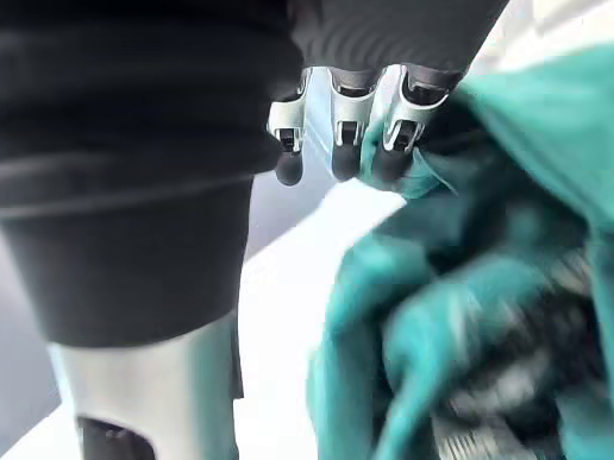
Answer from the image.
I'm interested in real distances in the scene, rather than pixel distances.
how far the spot at 190,197 from the spot at 350,174
Answer:
11.1 cm
how far the spot at 589,243 from the spot at 574,164
Answer:
2.1 cm
how far the spot at 586,252 from the spot at 254,133
Answer:
8.4 cm
Between the spot at 350,174 and the spot at 589,243, what's closest to the camera?
Answer:
the spot at 589,243
